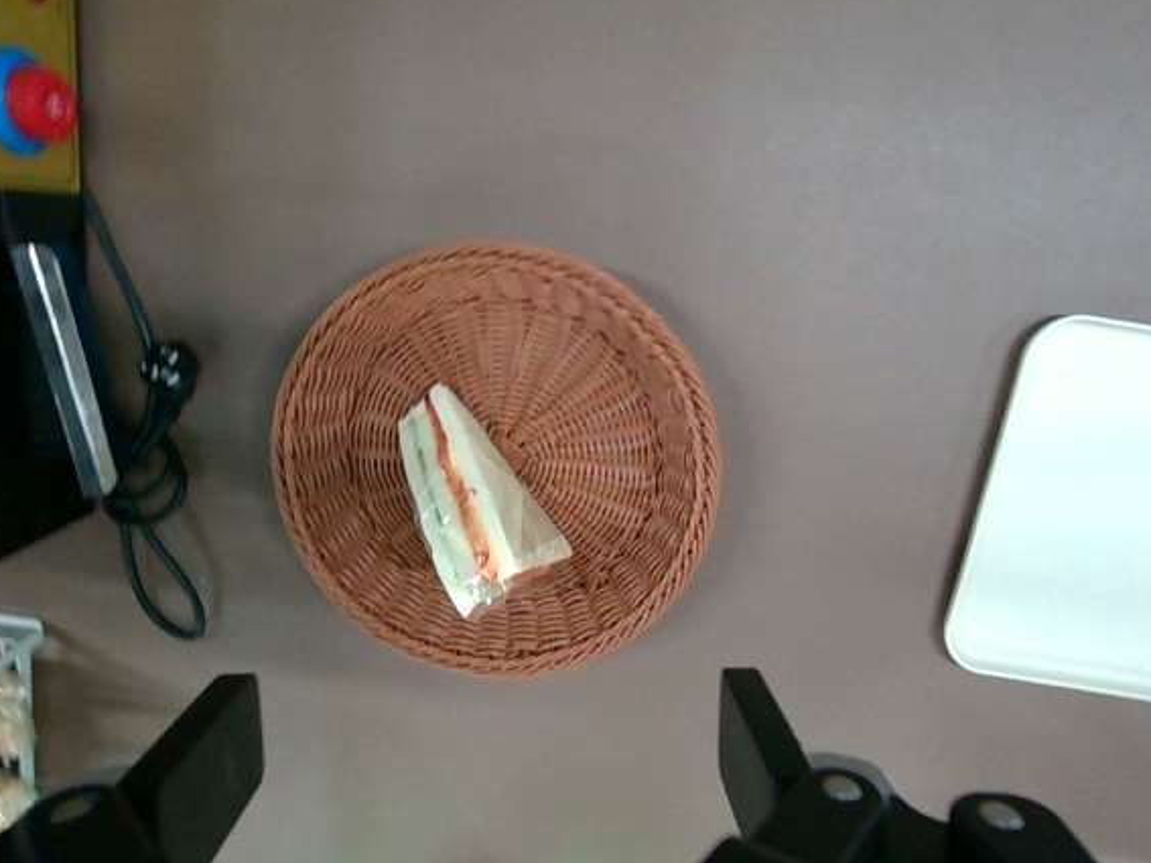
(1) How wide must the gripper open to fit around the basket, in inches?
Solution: Around 11.4 inches, I'd say.
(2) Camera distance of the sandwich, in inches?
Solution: About 18.6 inches.
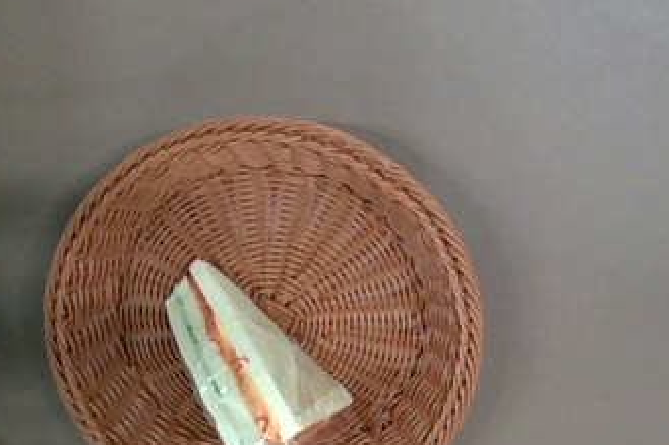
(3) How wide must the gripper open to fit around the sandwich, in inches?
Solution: Around 2.7 inches, I'd say.
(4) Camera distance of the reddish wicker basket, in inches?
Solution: About 21.9 inches.
